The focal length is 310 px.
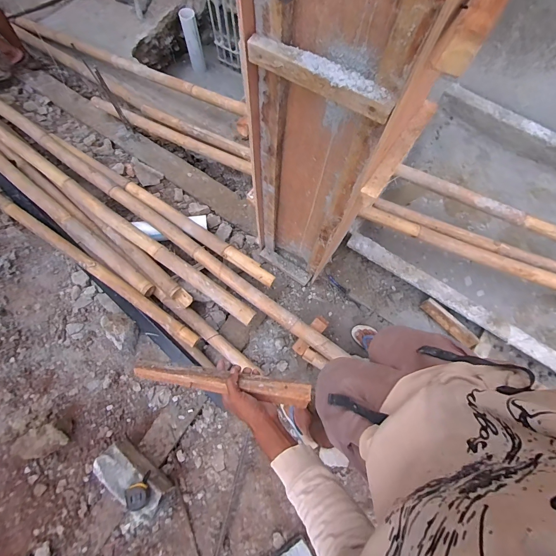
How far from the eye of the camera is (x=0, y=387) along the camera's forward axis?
1475mm

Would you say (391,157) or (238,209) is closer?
(391,157)

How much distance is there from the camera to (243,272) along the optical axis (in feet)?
5.024

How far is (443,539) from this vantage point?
229 millimetres

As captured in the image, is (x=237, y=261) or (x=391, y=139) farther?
(x=237, y=261)

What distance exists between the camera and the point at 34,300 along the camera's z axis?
5.078ft

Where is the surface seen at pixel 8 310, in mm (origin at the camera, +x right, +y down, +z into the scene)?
(-1348, 152, 1499)

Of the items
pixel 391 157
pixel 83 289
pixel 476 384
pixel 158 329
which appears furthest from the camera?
pixel 83 289

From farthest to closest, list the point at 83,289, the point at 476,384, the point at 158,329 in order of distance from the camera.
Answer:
the point at 83,289
the point at 158,329
the point at 476,384

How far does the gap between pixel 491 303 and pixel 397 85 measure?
1.558 meters

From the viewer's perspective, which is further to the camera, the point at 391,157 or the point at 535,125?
the point at 535,125

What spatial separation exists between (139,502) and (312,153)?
136.0 cm

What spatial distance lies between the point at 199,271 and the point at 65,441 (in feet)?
2.909

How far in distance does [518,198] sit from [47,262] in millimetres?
2709

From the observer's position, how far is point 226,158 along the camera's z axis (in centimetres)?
161.1

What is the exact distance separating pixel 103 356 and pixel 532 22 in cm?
259.8

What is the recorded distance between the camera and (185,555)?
1261mm

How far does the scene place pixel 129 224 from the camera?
4.860 feet

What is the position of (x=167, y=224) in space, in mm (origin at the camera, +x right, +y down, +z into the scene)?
(-550, -274, 1481)

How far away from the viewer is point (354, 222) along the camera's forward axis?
5.102 feet

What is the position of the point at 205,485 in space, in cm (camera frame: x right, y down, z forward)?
(-31.7, 88.3, 138.1)

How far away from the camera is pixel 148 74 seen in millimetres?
1858

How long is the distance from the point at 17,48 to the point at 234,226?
1.925m
